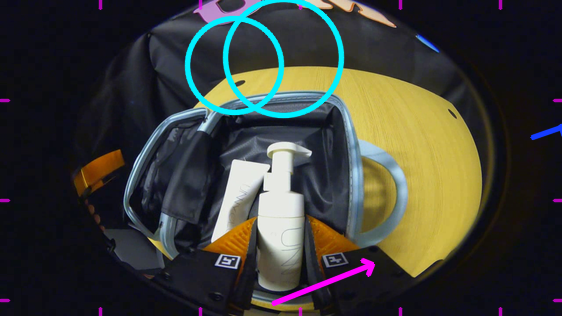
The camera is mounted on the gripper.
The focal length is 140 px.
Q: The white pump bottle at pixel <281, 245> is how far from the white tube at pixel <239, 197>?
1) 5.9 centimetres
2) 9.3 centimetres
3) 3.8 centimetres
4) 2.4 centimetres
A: 2)
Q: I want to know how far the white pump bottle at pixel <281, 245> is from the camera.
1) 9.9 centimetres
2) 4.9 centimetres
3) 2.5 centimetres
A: 1)
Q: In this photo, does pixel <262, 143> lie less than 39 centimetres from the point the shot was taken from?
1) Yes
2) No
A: 1)
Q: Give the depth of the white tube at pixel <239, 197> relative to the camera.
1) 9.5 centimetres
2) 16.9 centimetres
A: 2)
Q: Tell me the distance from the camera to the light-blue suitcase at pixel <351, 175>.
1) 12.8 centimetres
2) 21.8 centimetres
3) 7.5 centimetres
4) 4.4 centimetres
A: 1)
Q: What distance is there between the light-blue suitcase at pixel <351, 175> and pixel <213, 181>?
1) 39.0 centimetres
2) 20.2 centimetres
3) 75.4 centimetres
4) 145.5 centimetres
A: 2)
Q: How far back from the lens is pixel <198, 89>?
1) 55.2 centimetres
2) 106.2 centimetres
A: 1)
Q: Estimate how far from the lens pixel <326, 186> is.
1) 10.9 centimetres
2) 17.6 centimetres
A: 2)
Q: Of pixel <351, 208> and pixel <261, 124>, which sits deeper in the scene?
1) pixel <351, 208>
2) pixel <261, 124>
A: 2)
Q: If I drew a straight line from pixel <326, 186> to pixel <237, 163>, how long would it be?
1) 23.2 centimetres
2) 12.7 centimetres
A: 2)
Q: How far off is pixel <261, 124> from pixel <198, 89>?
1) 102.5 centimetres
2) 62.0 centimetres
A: 2)
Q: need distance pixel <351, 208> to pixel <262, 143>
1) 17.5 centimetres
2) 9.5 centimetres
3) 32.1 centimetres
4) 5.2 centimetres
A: 1)
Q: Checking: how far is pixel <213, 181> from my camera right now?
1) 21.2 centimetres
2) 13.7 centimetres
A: 1)
